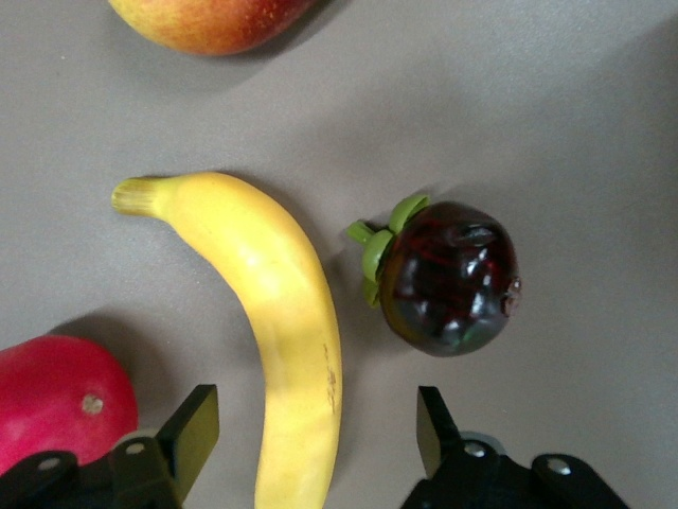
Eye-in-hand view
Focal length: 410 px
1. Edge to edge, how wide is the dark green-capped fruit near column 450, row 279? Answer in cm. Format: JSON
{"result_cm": 5.1}
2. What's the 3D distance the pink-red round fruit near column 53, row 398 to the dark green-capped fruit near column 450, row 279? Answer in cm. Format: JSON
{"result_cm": 15.9}
